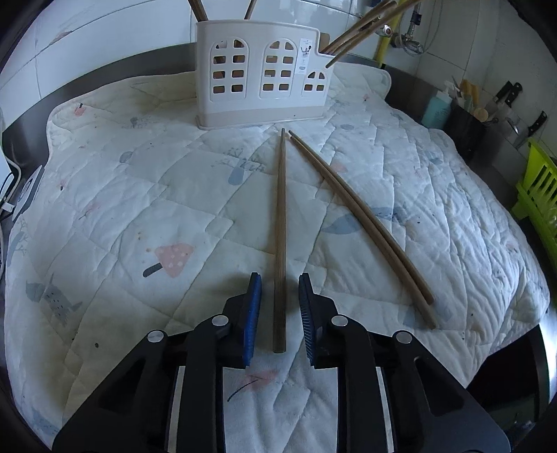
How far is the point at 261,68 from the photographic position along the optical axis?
205 millimetres

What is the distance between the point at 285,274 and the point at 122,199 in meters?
0.157

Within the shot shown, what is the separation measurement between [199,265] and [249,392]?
0.083 m

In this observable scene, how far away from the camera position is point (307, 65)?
0.222m

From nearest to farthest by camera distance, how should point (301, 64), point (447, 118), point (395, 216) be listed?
1. point (395, 216)
2. point (301, 64)
3. point (447, 118)

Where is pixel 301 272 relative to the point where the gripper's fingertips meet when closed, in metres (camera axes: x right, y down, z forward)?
(0.014, -0.004, 0.005)

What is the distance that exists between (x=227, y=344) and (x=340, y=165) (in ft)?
0.673

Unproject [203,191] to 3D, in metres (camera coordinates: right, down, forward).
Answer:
(-0.065, -0.029, 0.171)

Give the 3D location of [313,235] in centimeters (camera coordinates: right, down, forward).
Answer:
(2.4, 0.8, 15.5)

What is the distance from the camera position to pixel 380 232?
160 millimetres

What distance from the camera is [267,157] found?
211mm

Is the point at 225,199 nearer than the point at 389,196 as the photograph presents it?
Yes

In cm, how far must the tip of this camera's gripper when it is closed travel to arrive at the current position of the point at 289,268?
1.1

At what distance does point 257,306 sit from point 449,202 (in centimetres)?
26.0

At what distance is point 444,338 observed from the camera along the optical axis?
0.107 meters

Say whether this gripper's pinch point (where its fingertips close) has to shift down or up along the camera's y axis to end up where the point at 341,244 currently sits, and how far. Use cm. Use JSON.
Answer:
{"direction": "up", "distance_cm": 2.1}

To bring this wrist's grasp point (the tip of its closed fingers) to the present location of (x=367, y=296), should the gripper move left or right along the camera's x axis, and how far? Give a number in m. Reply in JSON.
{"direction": "right", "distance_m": 0.058}

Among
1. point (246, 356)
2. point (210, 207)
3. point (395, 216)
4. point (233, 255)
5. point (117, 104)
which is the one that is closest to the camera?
point (246, 356)

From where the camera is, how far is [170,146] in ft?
0.693

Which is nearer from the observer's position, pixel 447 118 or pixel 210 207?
pixel 210 207

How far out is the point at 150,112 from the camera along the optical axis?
0.275 metres

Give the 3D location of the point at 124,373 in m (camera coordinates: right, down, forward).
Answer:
(-0.051, 0.048, 0.043)

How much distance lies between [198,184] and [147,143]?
4.72 inches

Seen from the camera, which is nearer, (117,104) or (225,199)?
(225,199)

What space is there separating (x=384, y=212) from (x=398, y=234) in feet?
0.084

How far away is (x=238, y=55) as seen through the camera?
183 millimetres

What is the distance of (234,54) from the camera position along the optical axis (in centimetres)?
18.0
